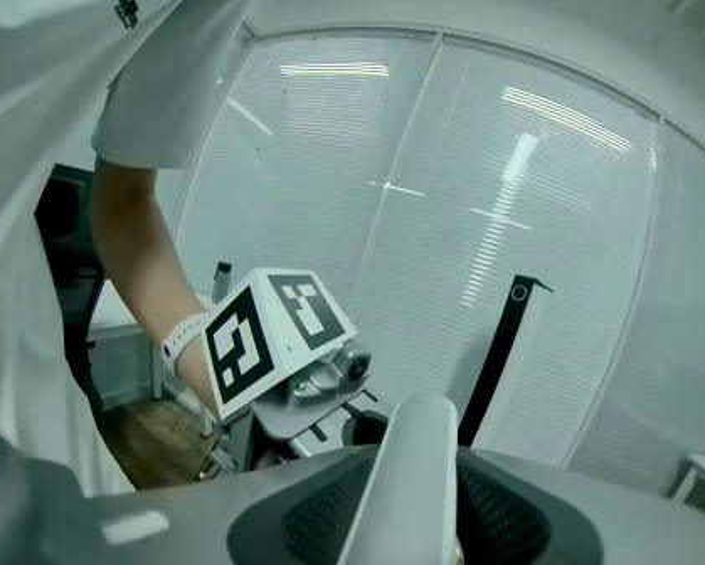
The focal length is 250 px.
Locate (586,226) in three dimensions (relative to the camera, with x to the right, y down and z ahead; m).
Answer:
(0.932, -0.278, 0.781)

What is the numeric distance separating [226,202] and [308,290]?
1418 millimetres

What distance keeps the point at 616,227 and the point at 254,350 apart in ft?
4.33

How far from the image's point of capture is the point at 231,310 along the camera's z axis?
0.15 metres

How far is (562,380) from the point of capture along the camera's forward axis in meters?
0.77

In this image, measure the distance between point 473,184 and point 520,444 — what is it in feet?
3.78

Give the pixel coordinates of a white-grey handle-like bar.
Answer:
(399, 532)

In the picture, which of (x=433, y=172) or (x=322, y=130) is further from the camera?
(x=322, y=130)

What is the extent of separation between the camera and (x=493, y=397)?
63.8 centimetres

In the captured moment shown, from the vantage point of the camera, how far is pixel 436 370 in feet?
3.17

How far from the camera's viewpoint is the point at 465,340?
934 millimetres

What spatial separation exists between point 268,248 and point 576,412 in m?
1.61

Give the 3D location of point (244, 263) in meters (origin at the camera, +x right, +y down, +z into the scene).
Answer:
(-0.538, -0.104, 1.298)

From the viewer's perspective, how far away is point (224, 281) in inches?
49.92

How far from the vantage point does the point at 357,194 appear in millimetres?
1118

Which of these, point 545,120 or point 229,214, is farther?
point 229,214

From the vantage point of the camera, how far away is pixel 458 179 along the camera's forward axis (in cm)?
97.8

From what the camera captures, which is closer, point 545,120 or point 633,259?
point 633,259
